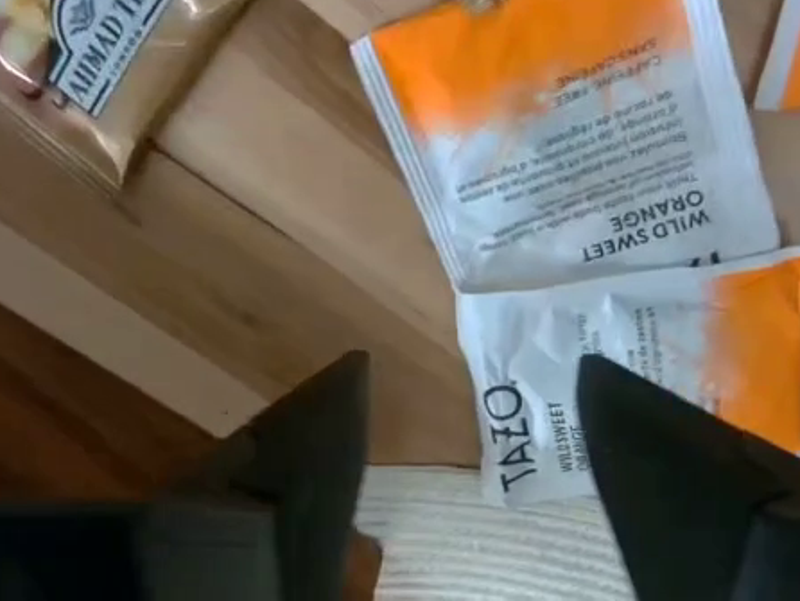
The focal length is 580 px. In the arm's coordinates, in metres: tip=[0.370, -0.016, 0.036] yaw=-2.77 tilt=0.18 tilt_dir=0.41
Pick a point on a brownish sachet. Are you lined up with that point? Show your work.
Brownish sachet: at (108, 52)
Going straight down, the gripper lands at: (498, 321)
Error right in the image ≈ -0.083 m
Error up in the image ≈ 0.060 m
Image right, in the arm's axes = (cos(yaw), sin(yaw)) = (cos(-2.77), sin(-2.77)) = (-0.932, -0.363)
Image up, in the arm's axes = (-sin(yaw), cos(yaw)) = (0.363, -0.932)
Move = error right × image right + error up × image up = -0.083 × (-0.932, -0.363) + 0.060 × (0.363, -0.932) = (0.099, -0.026) m
Target = tip + move = (0.370, -0.016) + (0.099, -0.026) = (0.469, -0.042) m
Distance to move = √(0.099² + (-0.026)²) = 0.102 m
Lined up (within 0.02 m)? 0.102 ≥ 0.02, so no
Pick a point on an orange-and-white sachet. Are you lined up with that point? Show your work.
Orange-and-white sachet: at (644, 359)
Going straight down, the gripper lands at: (498, 321)
Error right in the image ≈ 0.033 m
Error up in the image ≈ -0.008 m
Image right, in the arm's axes = (cos(yaw), sin(yaw)) = (cos(-2.77), sin(-2.77)) = (-0.932, -0.363)
Image up, in the arm's axes = (-sin(yaw), cos(yaw)) = (0.363, -0.932)
Move = error right × image right + error up × image up = 0.033 × (-0.932, -0.363) + (-0.008) × (0.363, -0.932) = (-0.034, -0.005) m
Target = tip + move = (0.370, -0.016) + (-0.034, -0.005) = (0.336, -0.021) m
Distance to move = √((-0.034)² + (-0.005)²) = 0.034 m
Lined up (within 0.02 m)? 0.034 ≥ 0.02, so no
